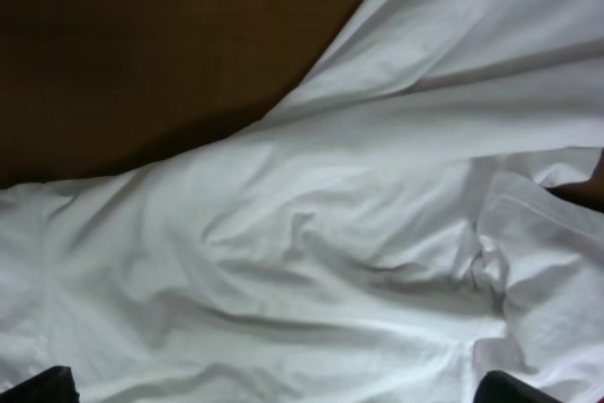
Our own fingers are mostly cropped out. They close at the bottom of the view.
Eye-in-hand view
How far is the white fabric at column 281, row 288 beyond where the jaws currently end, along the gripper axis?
about 229 mm
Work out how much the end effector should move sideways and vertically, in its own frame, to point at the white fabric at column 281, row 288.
right by 3 mm / down by 114 mm
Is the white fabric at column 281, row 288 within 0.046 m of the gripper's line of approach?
nope
